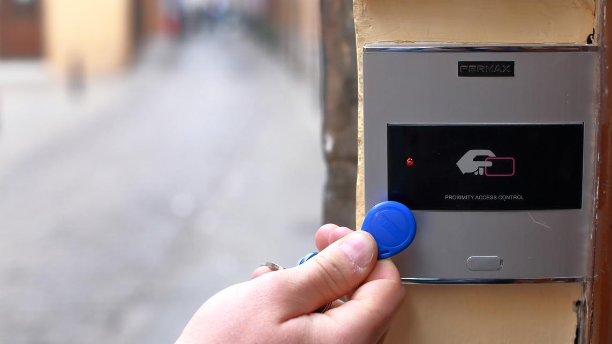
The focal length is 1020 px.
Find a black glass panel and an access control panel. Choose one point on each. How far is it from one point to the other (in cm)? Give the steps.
Black glass panel: at (485, 166), depth ≈ 55.0 cm
Access control panel: at (484, 158), depth ≈ 55.0 cm
Gap across the image ≈ 0.4 cm
Depth gap = 55.0 − 55.0 = 0.0 cm
Straight-line distance = √(gap across the image² + depth gap²) = √(0.4² + 0.0²) = 0.4 cm
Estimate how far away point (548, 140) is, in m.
0.548
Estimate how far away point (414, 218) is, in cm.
55.3
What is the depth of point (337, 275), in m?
0.538
